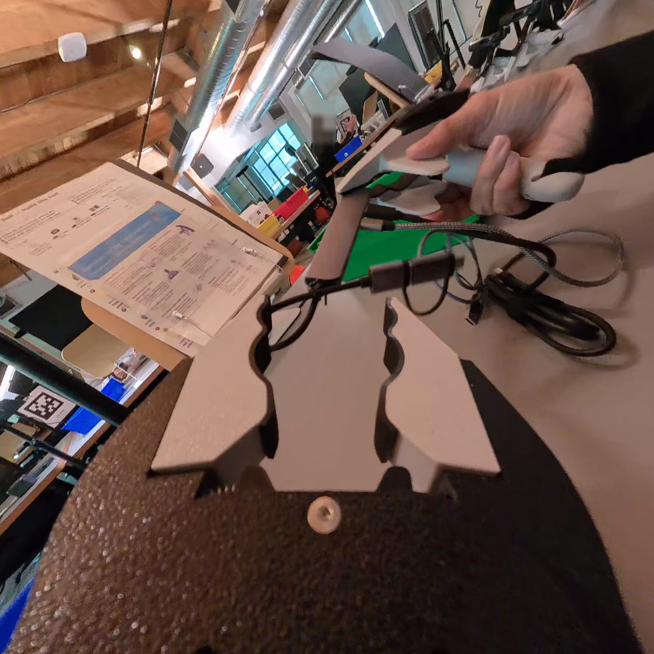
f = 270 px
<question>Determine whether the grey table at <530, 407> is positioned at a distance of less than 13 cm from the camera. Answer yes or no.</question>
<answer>no</answer>
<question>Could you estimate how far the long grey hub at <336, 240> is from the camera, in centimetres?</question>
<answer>18.2 cm</answer>
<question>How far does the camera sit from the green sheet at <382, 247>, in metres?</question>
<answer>0.459 m</answer>
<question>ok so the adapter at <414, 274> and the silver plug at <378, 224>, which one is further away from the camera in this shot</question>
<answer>the silver plug</answer>
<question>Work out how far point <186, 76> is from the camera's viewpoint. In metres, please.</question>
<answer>4.359 m</answer>
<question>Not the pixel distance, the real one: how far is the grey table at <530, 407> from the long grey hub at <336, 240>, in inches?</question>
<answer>6.9 in</answer>
